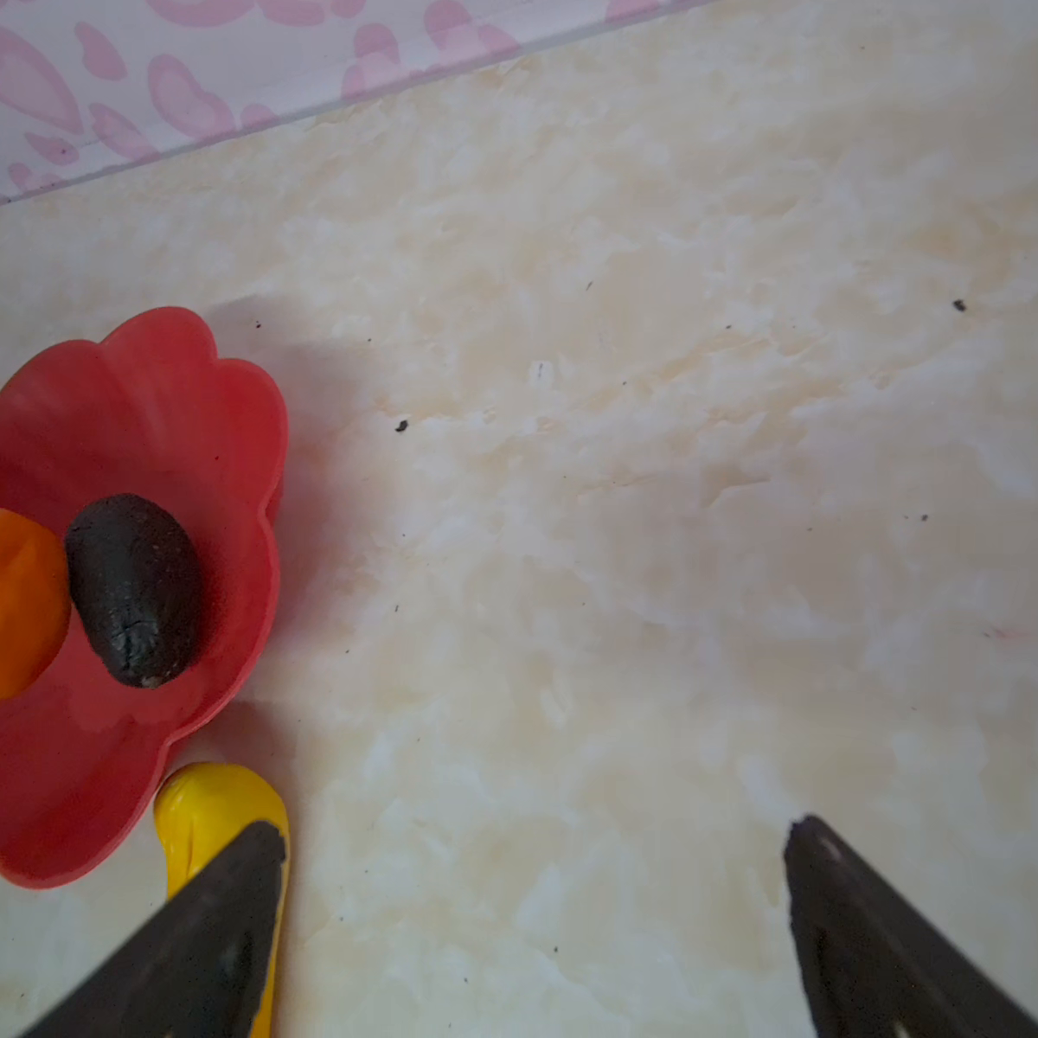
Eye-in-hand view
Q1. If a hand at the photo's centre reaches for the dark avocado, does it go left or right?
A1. left

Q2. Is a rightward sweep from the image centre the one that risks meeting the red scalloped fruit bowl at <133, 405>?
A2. no

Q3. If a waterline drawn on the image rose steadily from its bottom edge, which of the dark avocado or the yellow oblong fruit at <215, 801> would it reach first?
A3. the yellow oblong fruit

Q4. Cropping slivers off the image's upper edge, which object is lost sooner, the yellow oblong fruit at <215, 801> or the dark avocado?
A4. the dark avocado

